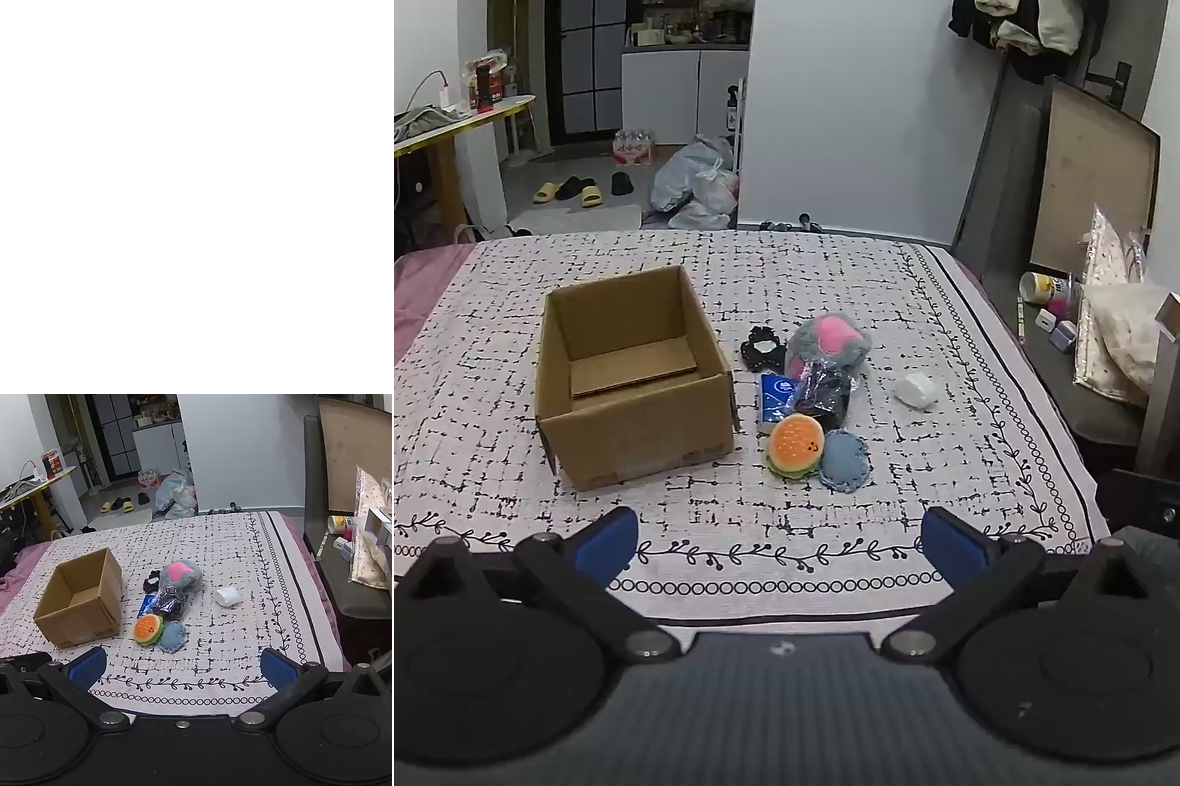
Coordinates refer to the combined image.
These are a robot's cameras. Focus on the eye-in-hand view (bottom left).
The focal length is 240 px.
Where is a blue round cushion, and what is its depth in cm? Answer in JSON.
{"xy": [173, 636], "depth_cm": 42.0}
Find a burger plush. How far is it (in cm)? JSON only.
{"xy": [148, 628], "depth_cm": 41.9}
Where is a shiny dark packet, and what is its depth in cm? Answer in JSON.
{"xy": [168, 601], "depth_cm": 45.5}
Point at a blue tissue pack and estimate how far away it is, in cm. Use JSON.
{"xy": [146, 604], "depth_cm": 48.5}
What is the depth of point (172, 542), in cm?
69.7
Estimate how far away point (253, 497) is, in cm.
156.8
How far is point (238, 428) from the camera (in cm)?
124.4
